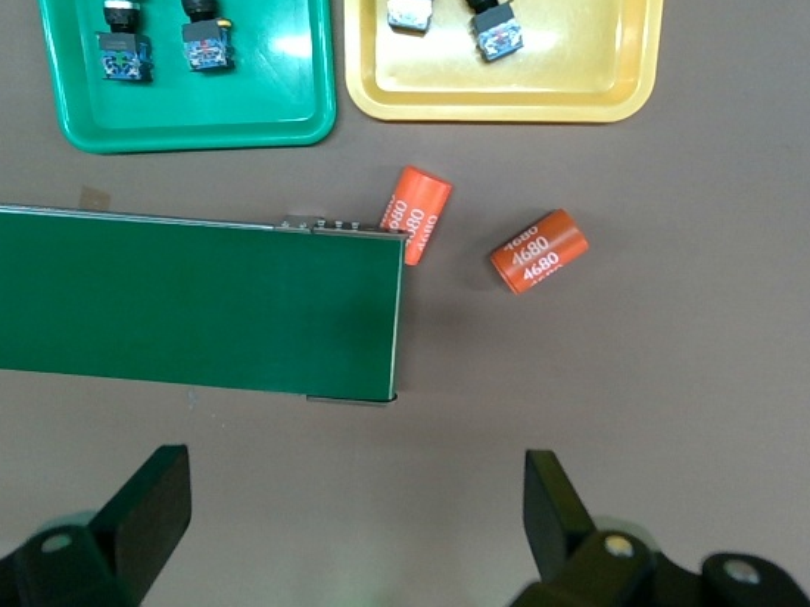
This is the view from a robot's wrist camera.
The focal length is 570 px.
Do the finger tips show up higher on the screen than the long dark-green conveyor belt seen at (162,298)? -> No.
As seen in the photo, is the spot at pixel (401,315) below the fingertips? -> No.
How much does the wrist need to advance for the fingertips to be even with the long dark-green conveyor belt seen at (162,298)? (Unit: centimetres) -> Roughly 33.5 cm.
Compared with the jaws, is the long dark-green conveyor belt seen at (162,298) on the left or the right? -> Left.
